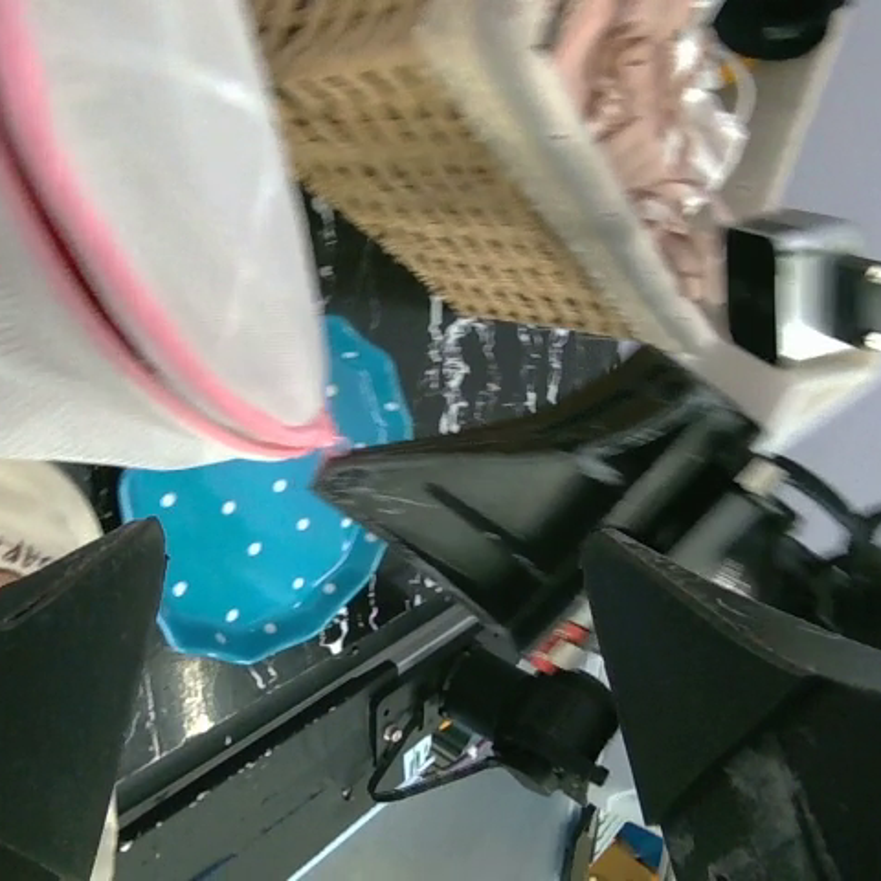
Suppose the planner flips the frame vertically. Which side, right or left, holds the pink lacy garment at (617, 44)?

right

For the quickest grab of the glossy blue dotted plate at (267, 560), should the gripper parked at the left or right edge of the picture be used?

left

